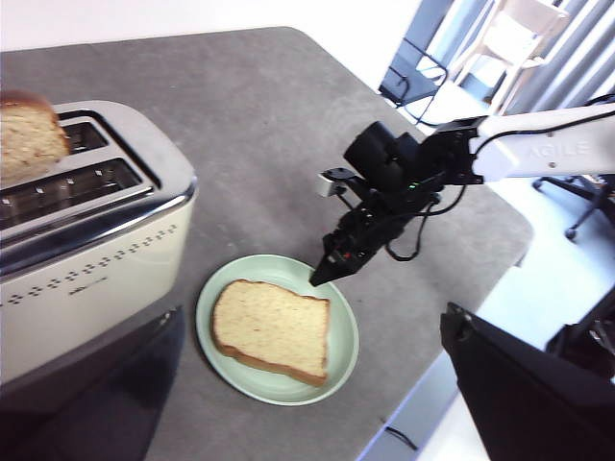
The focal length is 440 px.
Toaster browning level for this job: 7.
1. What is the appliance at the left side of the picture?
A toaster.
2. Pick the nearer of the toaster near 87,250 and the plate near 207,318.
toaster
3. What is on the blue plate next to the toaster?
The plate is pale green; it holds bread.
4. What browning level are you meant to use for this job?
The browning level for this job is 7.
5. How far apart, point to point, are the spot at pixel 307,28 and the toaster near 87,250 (centimetres)? Leave out the unit.
108.9
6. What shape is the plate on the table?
The plate is round.
